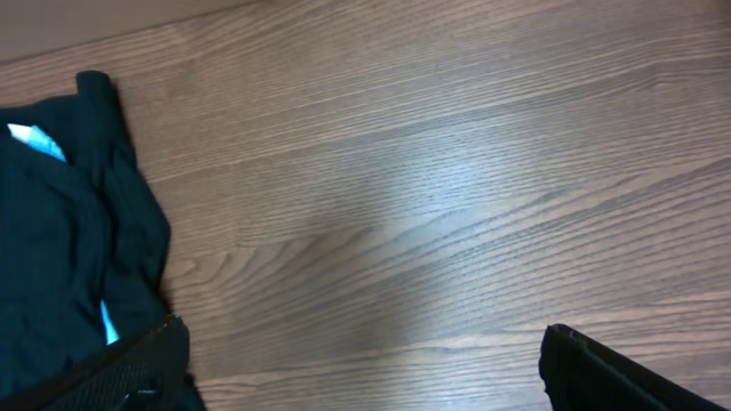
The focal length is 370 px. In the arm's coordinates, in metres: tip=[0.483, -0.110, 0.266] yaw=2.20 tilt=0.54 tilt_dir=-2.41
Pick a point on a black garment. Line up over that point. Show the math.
Black garment: at (85, 230)
Where the gripper would land: (382, 262)
Error right in the image: about -0.281 m
Error up in the image: about 0.028 m
Image right, in the arm's axes = (cos(yaw), sin(yaw)) = (cos(2.20), sin(2.20)) = (-0.589, 0.808)
Image up, in the arm's axes = (-sin(yaw), cos(yaw)) = (-0.808, -0.589)
Move = error right * image right + error up * image up = -0.281 * (-0.589, 0.808) + 0.028 * (-0.808, -0.589) = (0.143, -0.244) m
Goal = tip + move = (0.483, -0.110) + (0.143, -0.244) = (0.626, -0.354) m
Length of the move = sqrt(0.143^2 + (-0.244)^2) = 0.283 m
Already lined up (within 0.02 m)? 0.283 >= 0.02, so no
